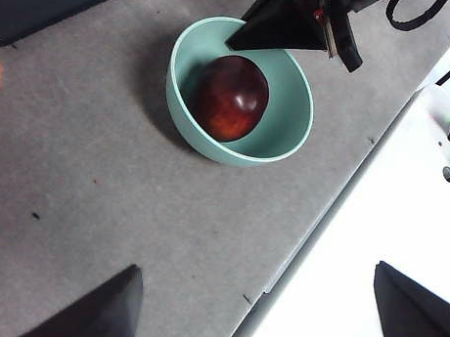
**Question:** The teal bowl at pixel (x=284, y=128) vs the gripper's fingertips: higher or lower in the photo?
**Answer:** higher

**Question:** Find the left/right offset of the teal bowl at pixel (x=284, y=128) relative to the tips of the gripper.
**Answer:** right by 1.9 cm

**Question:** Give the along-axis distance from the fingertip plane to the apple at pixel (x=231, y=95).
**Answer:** approximately 21.2 cm

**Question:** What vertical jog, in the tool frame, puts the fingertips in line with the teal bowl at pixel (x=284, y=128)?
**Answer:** down by 2.6 cm

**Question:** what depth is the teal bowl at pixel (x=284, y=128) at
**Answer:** approximately 36.5 cm

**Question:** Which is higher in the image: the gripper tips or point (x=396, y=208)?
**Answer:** point (x=396, y=208)

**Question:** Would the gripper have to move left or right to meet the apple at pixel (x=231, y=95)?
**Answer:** left

